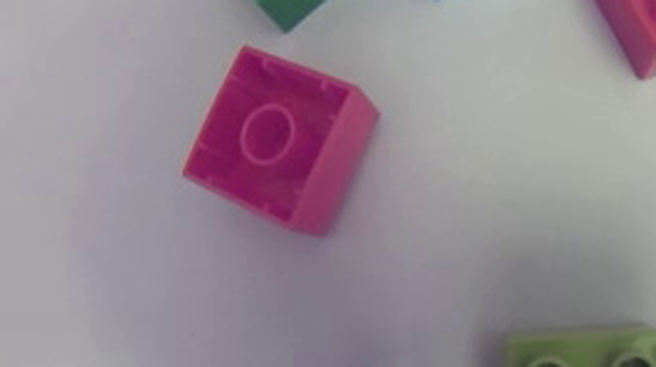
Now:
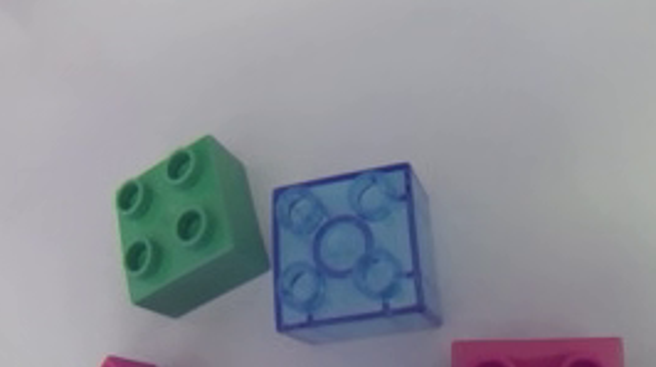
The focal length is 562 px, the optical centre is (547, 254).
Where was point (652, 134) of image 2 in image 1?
out of view
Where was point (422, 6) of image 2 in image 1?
out of view
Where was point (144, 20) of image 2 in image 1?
out of view
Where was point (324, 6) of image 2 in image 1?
out of view
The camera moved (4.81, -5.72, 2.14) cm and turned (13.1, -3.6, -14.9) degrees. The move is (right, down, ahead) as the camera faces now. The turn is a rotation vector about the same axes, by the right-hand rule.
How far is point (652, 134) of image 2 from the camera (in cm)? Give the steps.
In image 1: out of view, so can't triangulate
Depth ≈ 13.3 cm
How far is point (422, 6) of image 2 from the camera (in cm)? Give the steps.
In image 1: out of view, so can't triangulate
Depth ≈ 14.4 cm
